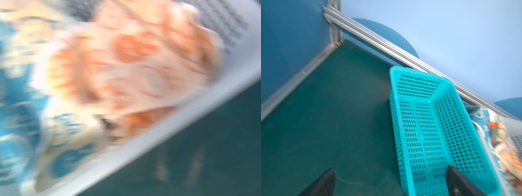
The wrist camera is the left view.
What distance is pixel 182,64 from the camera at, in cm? 22.1 cm.
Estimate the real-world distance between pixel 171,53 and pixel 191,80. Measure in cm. 4.0 cm.
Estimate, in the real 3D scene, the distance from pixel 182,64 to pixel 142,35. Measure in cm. 6.5 cm.
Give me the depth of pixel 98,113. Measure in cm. 22.6 cm.
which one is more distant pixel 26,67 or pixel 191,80 Pixel 26,67.
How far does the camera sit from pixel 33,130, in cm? 23.2 cm.
